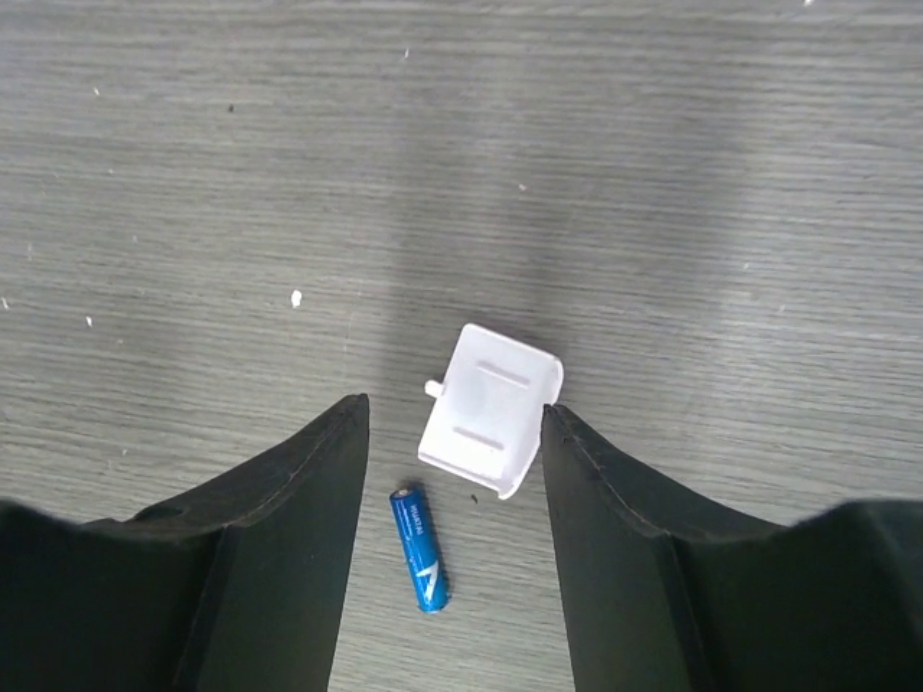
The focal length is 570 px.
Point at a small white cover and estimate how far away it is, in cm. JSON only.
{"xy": [482, 433], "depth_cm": 18.5}
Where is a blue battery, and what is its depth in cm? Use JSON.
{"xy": [421, 551], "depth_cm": 18.6}
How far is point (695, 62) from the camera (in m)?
0.157
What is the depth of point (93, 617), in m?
0.045
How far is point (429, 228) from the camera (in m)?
0.176
